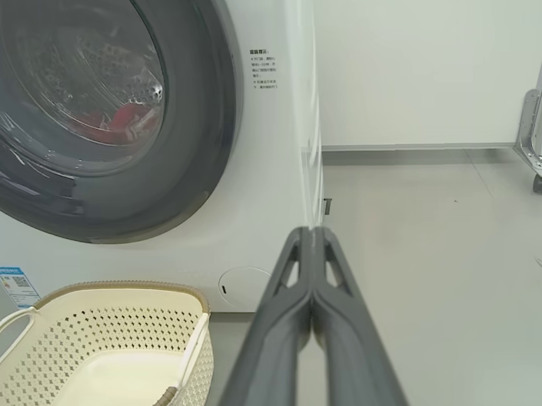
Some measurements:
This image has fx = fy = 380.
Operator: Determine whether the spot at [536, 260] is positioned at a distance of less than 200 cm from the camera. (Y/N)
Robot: Y
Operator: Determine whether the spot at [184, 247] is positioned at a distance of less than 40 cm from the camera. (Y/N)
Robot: N
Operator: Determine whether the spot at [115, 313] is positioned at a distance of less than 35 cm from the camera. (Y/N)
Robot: N
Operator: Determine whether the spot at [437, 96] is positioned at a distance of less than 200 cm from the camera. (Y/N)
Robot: Y
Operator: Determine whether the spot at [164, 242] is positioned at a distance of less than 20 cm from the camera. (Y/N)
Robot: N
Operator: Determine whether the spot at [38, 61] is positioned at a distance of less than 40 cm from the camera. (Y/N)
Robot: N
